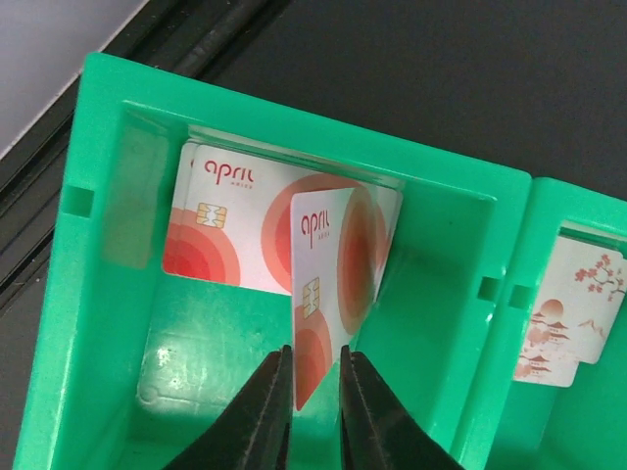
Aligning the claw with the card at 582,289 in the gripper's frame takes 4.9 inches right and 1.1 inches down.
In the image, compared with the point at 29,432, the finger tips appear higher.
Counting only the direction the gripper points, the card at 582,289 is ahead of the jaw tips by 3.2 inches.
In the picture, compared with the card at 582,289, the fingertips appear lower.
